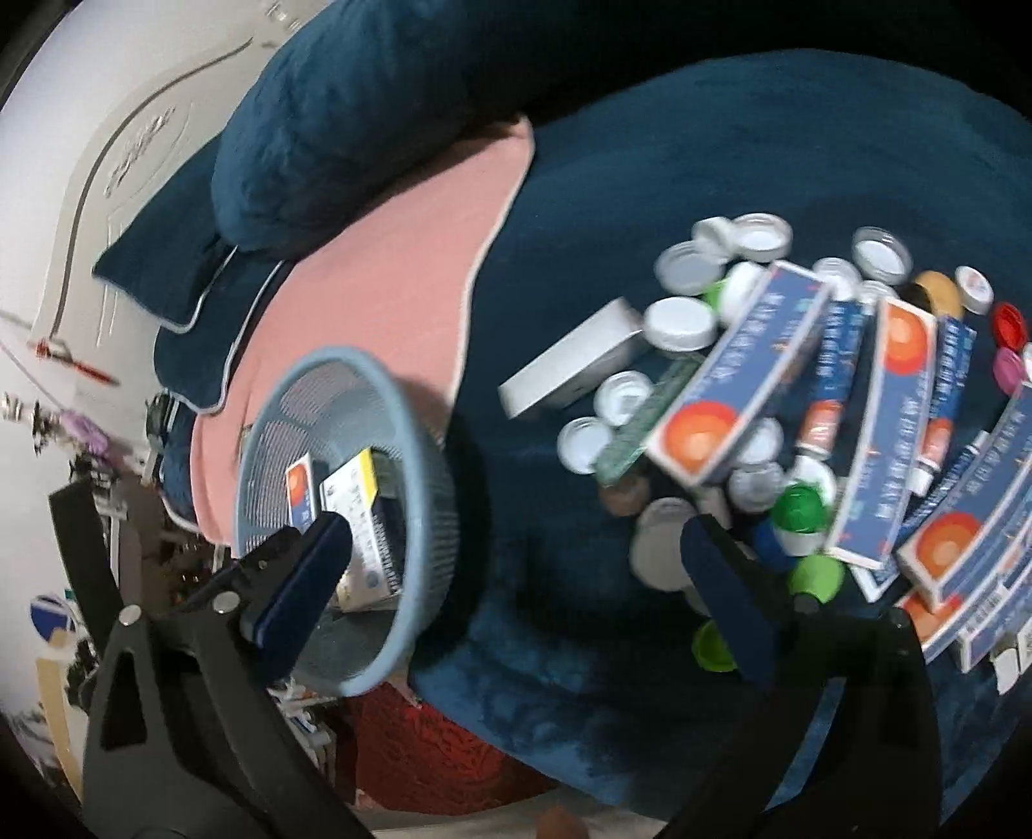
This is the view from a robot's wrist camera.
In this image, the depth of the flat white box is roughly 0.216 m.
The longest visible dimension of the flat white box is 0.097 m.
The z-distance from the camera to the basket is 0.198 m.
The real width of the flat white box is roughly 0.034 m.
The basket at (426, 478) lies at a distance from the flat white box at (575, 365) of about 0.100 m.
